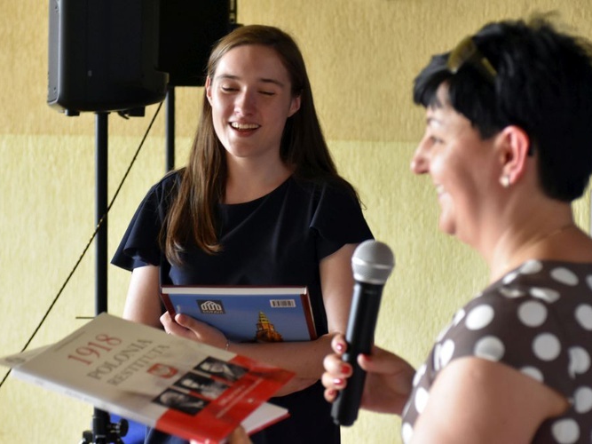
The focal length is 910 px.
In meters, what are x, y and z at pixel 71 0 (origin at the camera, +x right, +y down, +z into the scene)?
(-0.57, -0.56, 2.32)

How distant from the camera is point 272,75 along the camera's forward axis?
203cm

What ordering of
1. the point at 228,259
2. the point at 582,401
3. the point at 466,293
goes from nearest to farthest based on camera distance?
the point at 582,401, the point at 228,259, the point at 466,293

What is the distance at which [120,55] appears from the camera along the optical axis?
237cm

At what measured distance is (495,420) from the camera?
858 millimetres

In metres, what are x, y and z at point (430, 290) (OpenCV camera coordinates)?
(0.49, 0.25, 3.30)

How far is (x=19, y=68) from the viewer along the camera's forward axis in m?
3.56

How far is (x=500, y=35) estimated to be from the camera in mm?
1009

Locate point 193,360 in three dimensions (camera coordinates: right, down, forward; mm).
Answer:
(-151, 203, 1336)

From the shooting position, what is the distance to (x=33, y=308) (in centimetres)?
360

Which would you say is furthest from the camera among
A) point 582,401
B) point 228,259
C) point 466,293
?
point 466,293

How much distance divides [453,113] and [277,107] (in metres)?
1.05

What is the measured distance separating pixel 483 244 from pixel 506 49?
22 centimetres

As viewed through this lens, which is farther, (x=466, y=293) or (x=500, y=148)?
(x=466, y=293)

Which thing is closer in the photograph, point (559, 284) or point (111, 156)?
point (559, 284)

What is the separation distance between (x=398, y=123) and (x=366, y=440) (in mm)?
1192

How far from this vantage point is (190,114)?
11.4ft

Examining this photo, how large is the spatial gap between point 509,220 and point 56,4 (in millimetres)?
1690

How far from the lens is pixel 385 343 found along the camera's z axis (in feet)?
11.0

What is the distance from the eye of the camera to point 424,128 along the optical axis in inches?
130

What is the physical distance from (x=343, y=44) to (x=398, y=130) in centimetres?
37

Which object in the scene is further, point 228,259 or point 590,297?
point 228,259

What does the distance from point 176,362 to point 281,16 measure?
2258mm
